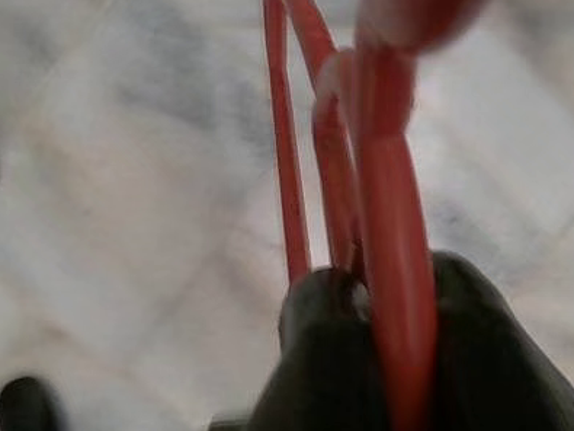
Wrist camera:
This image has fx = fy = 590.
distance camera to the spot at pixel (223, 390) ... 61.7 centimetres
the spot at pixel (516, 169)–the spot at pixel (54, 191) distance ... 51.0 centimetres
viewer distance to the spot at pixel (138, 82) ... 66.0 centimetres
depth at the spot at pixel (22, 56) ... 66.4 centimetres
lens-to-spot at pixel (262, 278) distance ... 63.1 centimetres
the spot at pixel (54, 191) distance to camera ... 64.4 centimetres
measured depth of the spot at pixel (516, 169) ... 64.4 centimetres
